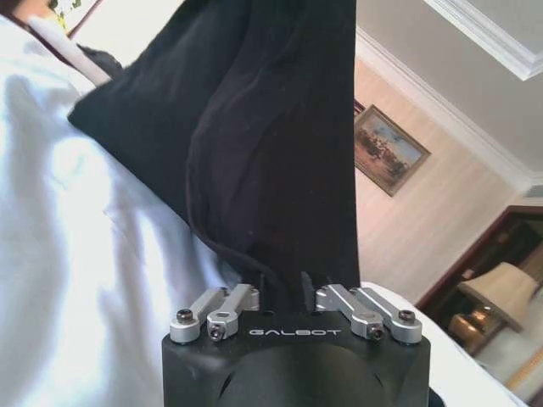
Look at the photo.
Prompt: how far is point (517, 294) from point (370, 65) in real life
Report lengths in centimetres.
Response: ~252.5 centimetres

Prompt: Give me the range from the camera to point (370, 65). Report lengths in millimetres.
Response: ~3482 millimetres

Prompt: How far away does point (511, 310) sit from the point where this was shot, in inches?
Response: ~80.9 inches

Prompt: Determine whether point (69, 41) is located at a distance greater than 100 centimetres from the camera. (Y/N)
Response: Y

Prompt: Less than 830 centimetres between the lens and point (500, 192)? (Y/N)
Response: Y

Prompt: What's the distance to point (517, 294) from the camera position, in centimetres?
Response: ~208.6 centimetres

